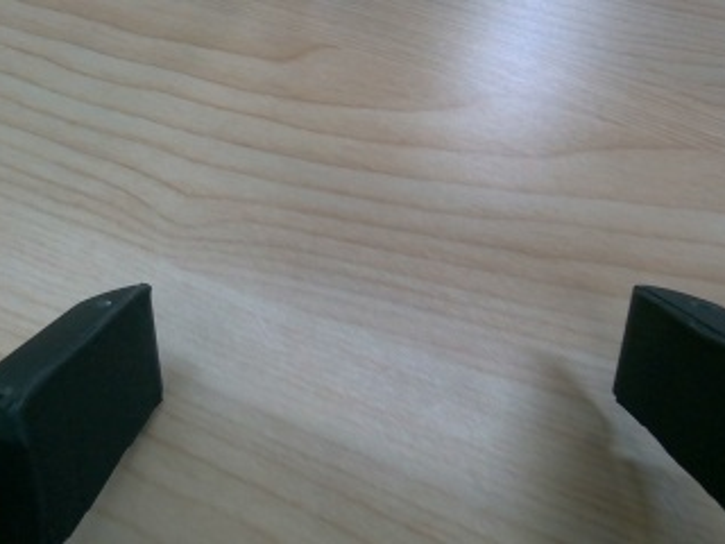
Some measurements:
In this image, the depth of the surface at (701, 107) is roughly 15cm.
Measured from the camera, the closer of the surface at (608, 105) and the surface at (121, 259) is the surface at (121, 259).
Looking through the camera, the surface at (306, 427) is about 9cm away.
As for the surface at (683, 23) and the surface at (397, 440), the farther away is the surface at (683, 23).
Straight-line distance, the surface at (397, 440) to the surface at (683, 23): 17cm.
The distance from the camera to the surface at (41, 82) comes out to 13cm.
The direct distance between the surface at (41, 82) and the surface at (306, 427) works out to 12cm.
